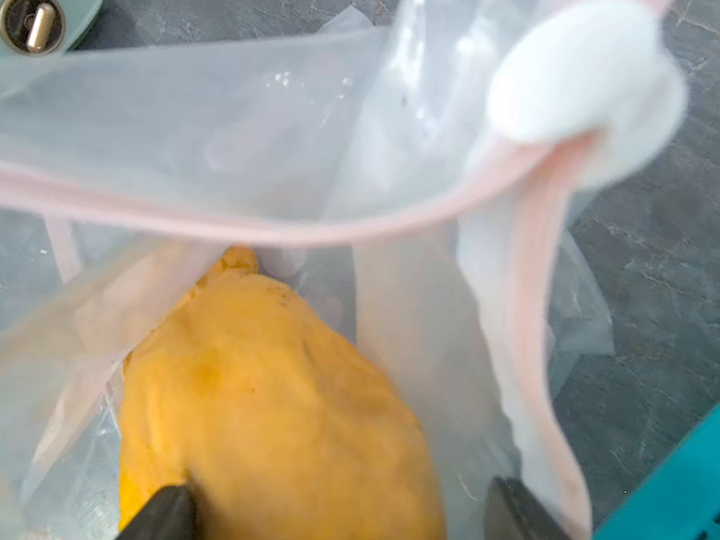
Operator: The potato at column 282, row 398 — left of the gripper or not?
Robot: yes
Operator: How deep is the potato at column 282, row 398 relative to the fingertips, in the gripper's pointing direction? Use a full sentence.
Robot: Measured along the approach axis, the fingertips are short of the potato at column 282, row 398 by 6 millimeters.
